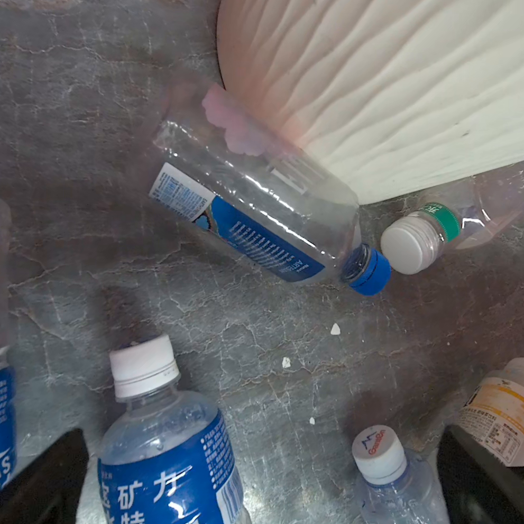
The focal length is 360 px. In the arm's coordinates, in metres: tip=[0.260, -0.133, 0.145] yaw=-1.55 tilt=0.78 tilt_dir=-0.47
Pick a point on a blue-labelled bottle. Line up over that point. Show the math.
Blue-labelled bottle: pixel (229, 175)
Spot straight below the gripper: (177, 391)
Offset right in the image: about 0.017 m
Offset up in the image: about 0.102 m
Image right, in the arm's axes = (cos(yaw), sin(yaw)) = (cos(-1.55), sin(-1.55)) = (0.021, -1.000)
Image up, in the arm's axes = (-sin(yaw), cos(yaw)) = (1.000, 0.021)
Move = offset right * image right + offset up * image up = 0.017 * (0.021, -1.000) + 0.102 * (1.000, 0.021) = (0.102, -0.015) m
New position = tip + move = (0.260, -0.133) + (0.102, -0.015) = (0.362, -0.148) m
Distance to move = sqrt(0.102^2 + (-0.015)^2) = 0.103 m
Lined up before the move (within 0.02 m)? 0.103 >= 0.02, so no
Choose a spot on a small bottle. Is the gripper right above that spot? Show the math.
Small bottle: pixel (511, 413)
Spot straight below the gripper: (177, 391)
Offset right in the image: about 0.257 m
Offset up in the image: about -0.033 m
Image right, in the arm's axes = (cos(yaw), sin(yaw)) = (cos(-1.55), sin(-1.55)) = (0.021, -1.000)
Image up, in the arm's axes = (-sin(yaw), cos(yaw)) = (1.000, 0.021)
Move = offset right * image right + offset up * image up = 0.257 * (0.021, -1.000) + (-0.033) * (1.000, 0.021) = (-0.028, -0.258) m
New position = tip + move = (0.260, -0.133) + (-0.028, -0.258) = (0.232, -0.391) m
Distance to move = sqrt((-0.028)^2 + (-0.258)^2) = 0.260 m
Lined up (within 0.02 m)? 0.260 >= 0.02, so no
